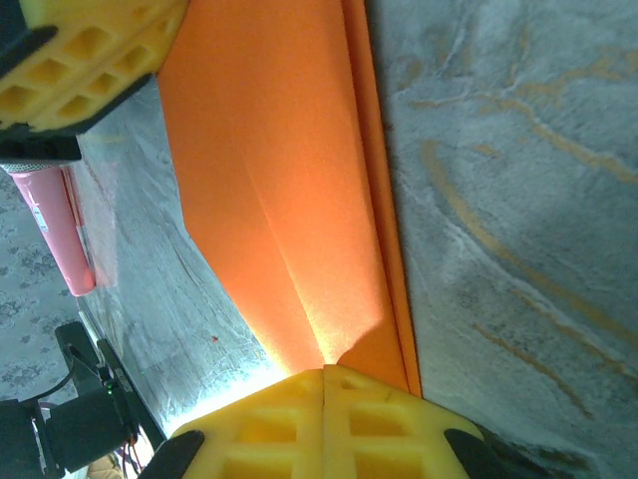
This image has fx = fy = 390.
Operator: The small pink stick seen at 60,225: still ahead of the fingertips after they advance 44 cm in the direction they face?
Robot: no
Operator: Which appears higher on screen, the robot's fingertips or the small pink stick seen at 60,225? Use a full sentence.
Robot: In the shot, the small pink stick seen at 60,225 appears higher than the robot's fingertips.
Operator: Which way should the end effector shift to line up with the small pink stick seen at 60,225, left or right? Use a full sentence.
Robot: The small pink stick seen at 60,225 is positioned to the gripper's left.
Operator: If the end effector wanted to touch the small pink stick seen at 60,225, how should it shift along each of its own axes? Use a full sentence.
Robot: Go 24.0 cm to the left, 6.8 cm down and 26.0 cm forward.
